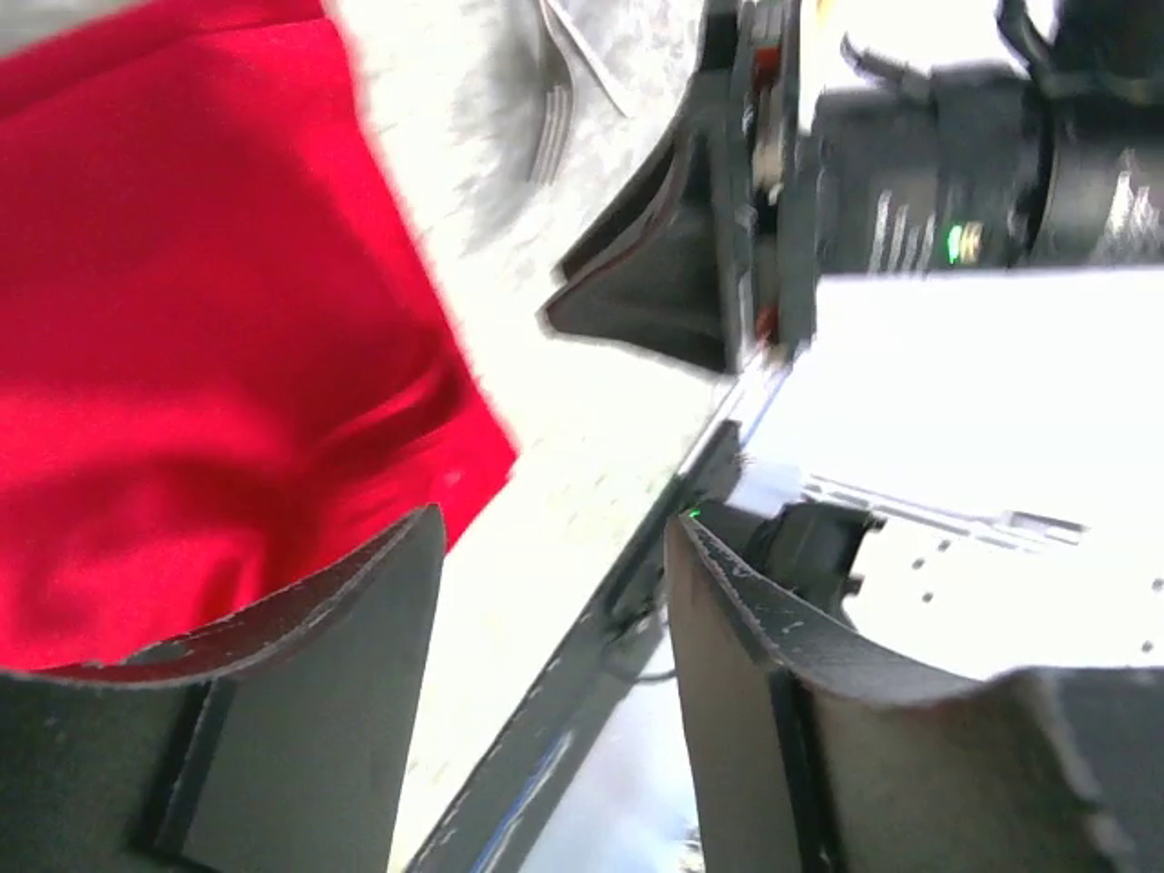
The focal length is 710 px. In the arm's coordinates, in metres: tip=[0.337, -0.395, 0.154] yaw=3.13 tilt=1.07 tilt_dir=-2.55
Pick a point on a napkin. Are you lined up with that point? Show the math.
Napkin: pixel (202, 348)
Going straight down, the gripper lands at: (201, 409)
Error right in the picture ≈ 0.004 m
Error up in the picture ≈ 0.019 m
Picture right, in the arm's axes = (cos(yaw), sin(yaw)) = (cos(3.13), sin(3.13)) = (-1.000, 0.012)
Picture up, in the arm's axes = (-sin(yaw), cos(yaw)) = (-0.012, -1.000)
Move = error right × picture right + error up × picture up = 0.004 × (-1.000, 0.012) + 0.019 × (-0.012, -1.000) = (-0.004, -0.019) m
Goal = tip + move = (0.337, -0.395) + (-0.004, -0.019) = (0.333, -0.414) m
Length of the move = √((-0.004)² + (-0.019)²) = 0.019 m
Lined up (within 0.02 m)? 0.019 < 0.02, so yes
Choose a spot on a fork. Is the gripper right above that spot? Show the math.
Fork: pixel (555, 113)
Going straight down, the gripper lands at: (201, 409)
Error right in the picture ≈ 0.180 m
Error up in the picture ≈ 0.094 m
Picture right, in the arm's axes = (cos(yaw), sin(yaw)) = (cos(3.13), sin(3.13)) = (-1.000, 0.012)
Picture up, in the arm's axes = (-sin(yaw), cos(yaw)) = (-0.012, -1.000)
Move = error right × picture right + error up × picture up = 0.180 × (-1.000, 0.012) + 0.094 × (-0.012, -1.000) = (-0.181, -0.092) m
Goal = tip + move = (0.337, -0.395) + (-0.181, -0.092) = (0.156, -0.487) m
Length of the move = √((-0.181)² + (-0.092)²) = 0.203 m
Lined up (within 0.02 m)? 0.203 ≥ 0.02, so no
